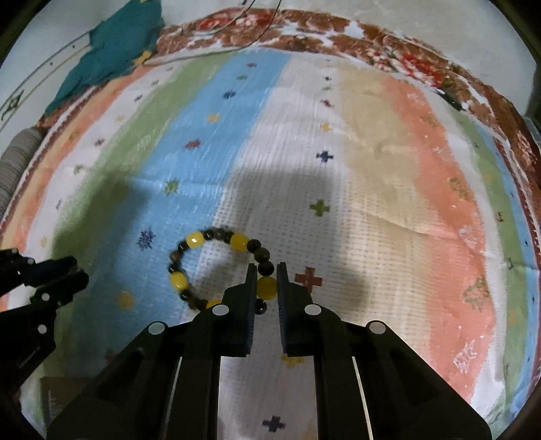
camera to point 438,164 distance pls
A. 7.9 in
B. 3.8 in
A
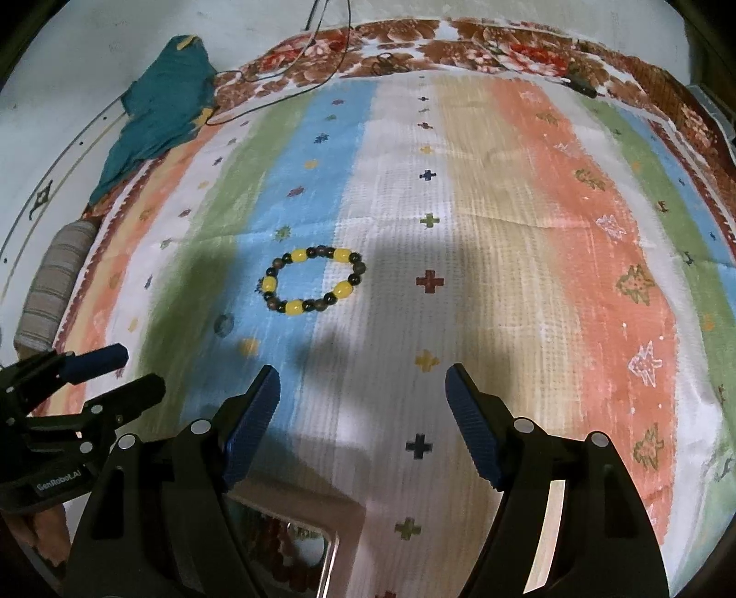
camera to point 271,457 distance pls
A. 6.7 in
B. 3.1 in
A
